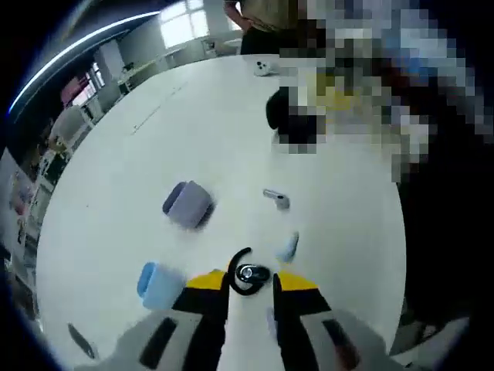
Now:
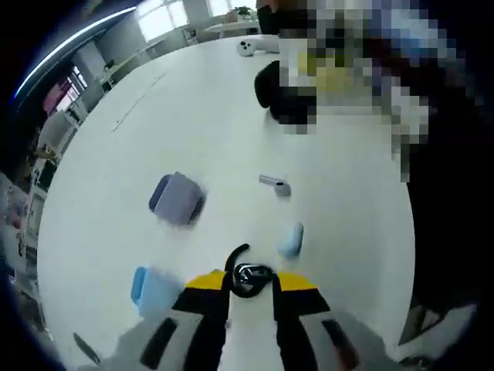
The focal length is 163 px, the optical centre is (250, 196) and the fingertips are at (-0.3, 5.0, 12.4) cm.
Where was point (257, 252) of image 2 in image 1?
[258, 255]
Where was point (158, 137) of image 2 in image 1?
[173, 147]
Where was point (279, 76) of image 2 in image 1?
[288, 97]
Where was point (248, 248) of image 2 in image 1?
[250, 251]
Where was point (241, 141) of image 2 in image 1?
[250, 157]
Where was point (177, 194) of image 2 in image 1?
[191, 200]
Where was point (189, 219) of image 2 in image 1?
[198, 223]
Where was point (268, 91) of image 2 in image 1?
[279, 113]
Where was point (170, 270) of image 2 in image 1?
[177, 268]
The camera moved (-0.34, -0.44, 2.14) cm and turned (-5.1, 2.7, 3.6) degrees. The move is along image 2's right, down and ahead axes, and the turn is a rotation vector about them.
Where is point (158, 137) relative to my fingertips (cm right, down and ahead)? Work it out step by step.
Match in image 1: (173, 147)
Lens distortion: too large to triangulate
Depth ≈ 22.6 cm
Right of the camera ≈ -15.1 cm
Down from the camera ≈ -9.6 cm
From the fingertips = (right, down, depth) − fingertips = (-15.1, -9.6, 22.6) − (-0.3, 5.0, 12.4) = (-14.8, -14.6, 10.2) cm
Would closing now pinch that exact spot? no
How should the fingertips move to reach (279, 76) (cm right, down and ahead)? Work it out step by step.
Match in image 1: (288, 97)
Lens distortion: too large to triangulate
Depth ≈ 18.4 cm
Right of the camera ≈ 4.2 cm
Down from the camera ≈ -17.0 cm
From the fingertips = (right, down, depth) − fingertips = (4.2, -17.0, 18.4) − (-0.3, 5.0, 12.4) = (4.5, -22.0, 6.0) cm
Would closing now pinch that exact spot? no
